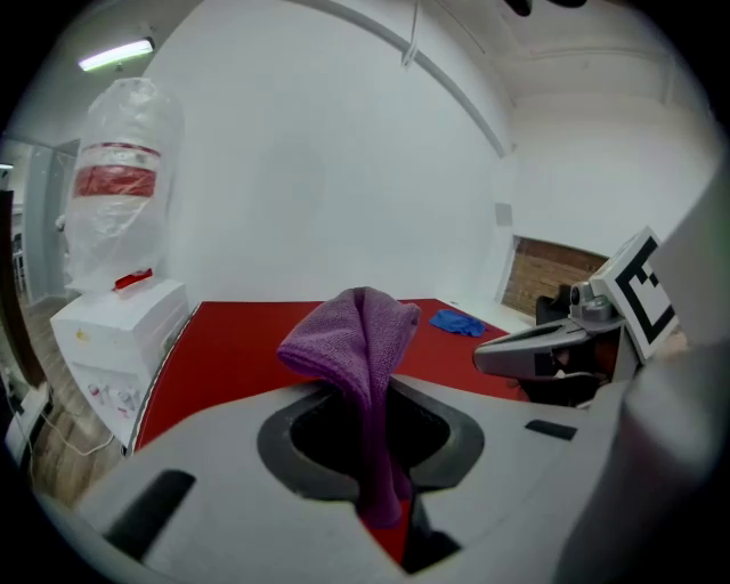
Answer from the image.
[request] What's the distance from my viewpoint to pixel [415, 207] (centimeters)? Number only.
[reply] 78.0
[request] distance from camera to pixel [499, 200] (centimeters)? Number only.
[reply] 121.1
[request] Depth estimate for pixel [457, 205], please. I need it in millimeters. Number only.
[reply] 940
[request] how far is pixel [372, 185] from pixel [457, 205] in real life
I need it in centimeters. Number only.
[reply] 63.7
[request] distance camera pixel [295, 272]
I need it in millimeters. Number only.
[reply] 598
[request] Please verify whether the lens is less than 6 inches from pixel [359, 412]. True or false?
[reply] true
